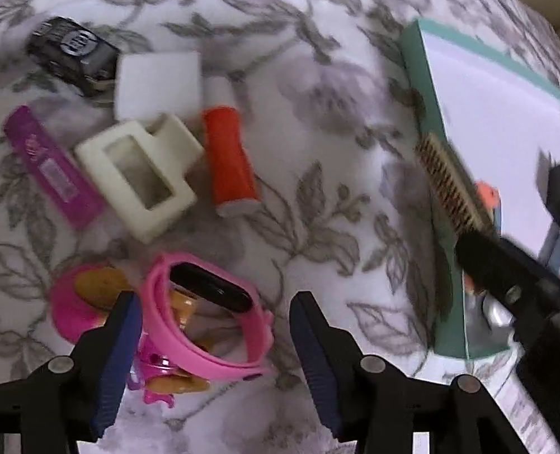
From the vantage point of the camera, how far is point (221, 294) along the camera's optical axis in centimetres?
14.9

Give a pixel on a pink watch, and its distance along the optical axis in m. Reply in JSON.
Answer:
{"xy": [208, 319], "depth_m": 0.161}

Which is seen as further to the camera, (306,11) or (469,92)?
(469,92)

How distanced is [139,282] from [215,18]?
0.558 feet

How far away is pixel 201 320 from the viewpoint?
0.16m

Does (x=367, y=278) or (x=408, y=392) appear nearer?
(x=408, y=392)

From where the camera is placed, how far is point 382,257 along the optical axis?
19.3 centimetres

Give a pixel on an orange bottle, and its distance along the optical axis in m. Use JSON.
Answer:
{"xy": [229, 162], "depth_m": 0.153}

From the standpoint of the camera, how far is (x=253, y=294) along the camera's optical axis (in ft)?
0.53

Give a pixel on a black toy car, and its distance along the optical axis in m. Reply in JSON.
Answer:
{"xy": [73, 51], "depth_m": 0.139}

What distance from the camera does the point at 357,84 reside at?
211mm

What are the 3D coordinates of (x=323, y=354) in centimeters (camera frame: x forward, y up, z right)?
(8.7, -3.4, 1.2)

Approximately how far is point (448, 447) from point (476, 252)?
79 mm

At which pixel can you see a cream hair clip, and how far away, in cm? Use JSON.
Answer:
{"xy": [141, 175], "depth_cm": 14.2}

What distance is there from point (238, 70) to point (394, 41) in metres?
0.14

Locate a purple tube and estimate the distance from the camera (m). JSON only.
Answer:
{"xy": [51, 168], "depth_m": 0.141}

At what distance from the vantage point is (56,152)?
5.66 inches

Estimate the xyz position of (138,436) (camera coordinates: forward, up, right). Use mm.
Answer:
(140, -108, -66)

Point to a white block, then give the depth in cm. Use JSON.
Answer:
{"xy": [158, 85], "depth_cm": 14.9}

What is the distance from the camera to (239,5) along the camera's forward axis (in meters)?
0.20

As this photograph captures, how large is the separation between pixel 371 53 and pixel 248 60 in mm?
95

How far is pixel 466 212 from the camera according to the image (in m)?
0.13

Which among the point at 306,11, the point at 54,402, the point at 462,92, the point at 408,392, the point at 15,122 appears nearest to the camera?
the point at 54,402
